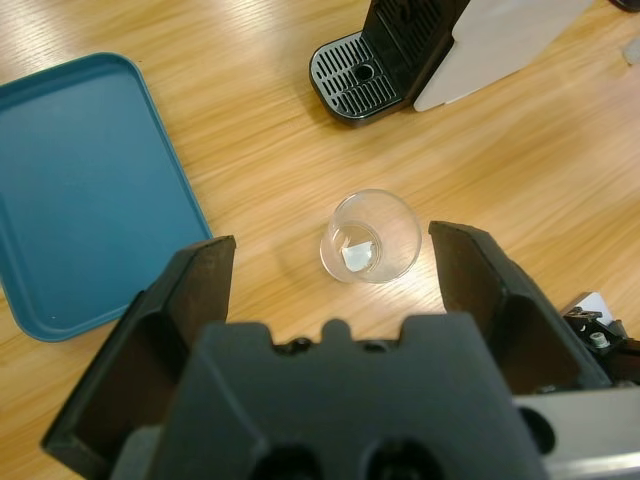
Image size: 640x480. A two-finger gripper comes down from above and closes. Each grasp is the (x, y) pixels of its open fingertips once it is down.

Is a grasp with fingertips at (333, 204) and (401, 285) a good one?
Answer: Yes

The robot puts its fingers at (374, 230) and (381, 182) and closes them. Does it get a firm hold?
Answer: Yes

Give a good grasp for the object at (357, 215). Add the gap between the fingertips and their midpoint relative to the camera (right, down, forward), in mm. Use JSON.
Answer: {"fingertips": [[376, 237], [404, 190]], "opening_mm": 51, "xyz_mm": [56, -40, 262]}

